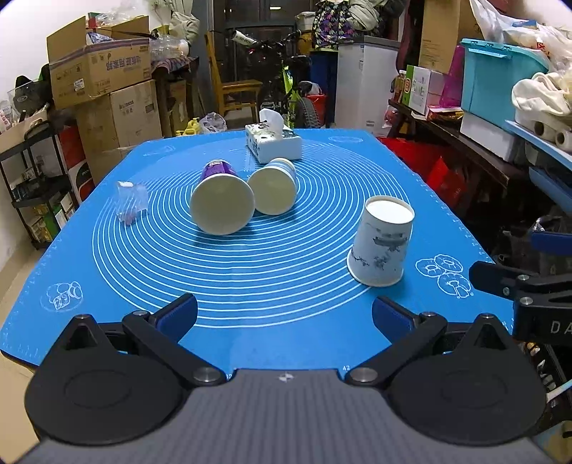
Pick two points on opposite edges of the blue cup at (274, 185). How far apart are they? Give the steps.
Physical span ≈ 7.1 cm
Edge pixels: (267, 163), (283, 213)
Span in the image = sqrt((283 - 267)^2 + (213 - 163)^2) = 52 px
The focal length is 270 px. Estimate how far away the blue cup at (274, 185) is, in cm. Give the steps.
Depth = focal length * physical span / span in the image = 270 * 7.1 / 52 = 36.9 cm
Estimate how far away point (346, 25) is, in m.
1.574
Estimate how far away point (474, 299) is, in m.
0.244
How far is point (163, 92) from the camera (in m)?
1.188
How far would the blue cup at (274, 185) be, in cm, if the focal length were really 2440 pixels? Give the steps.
Depth = focal length * physical span / span in the image = 2440 * 7.1 / 52 = 333.2 cm
